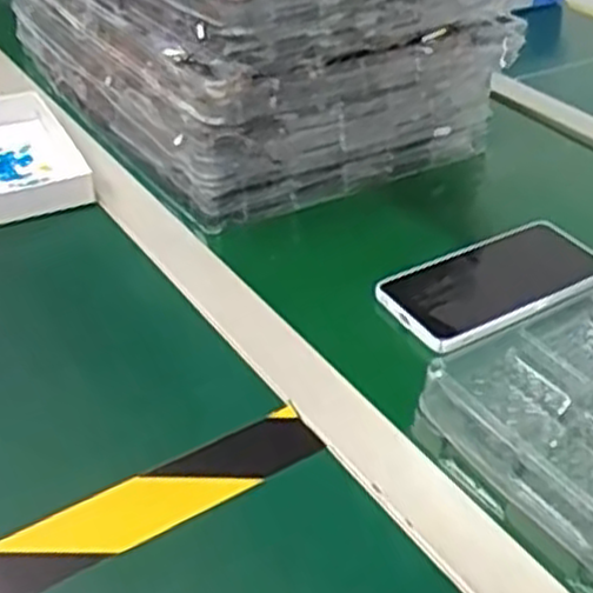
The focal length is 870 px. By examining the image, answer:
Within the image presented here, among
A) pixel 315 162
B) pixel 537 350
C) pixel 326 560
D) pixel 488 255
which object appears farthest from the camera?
pixel 488 255

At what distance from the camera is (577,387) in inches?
19.61

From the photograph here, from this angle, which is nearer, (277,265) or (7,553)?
(7,553)

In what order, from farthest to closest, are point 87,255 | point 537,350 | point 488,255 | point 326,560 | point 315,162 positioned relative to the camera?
point 488,255 → point 315,162 → point 87,255 → point 537,350 → point 326,560

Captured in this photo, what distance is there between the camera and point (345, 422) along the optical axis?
50.3cm

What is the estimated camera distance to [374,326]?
74.4 cm

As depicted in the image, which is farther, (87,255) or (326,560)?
(87,255)

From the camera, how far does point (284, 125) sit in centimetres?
65.7

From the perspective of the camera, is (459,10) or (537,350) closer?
(537,350)

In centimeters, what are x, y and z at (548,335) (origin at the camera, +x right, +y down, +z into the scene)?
(15.8, 2.5, 53.5)

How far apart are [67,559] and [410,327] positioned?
25.8cm

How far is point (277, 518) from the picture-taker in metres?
0.440

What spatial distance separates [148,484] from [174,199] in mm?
300

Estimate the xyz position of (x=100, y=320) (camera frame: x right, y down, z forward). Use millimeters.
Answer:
(-135, 16, 619)

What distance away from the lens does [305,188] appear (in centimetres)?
70.5

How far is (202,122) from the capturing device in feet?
2.078

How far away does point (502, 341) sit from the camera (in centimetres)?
52.1

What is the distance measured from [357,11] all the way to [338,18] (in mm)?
18

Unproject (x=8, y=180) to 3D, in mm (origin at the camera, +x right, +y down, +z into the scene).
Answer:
(-229, -93, 712)

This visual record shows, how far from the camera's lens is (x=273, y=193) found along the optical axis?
689 mm

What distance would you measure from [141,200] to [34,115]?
0.166 m

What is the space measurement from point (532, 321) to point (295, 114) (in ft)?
0.801

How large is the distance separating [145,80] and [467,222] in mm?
315
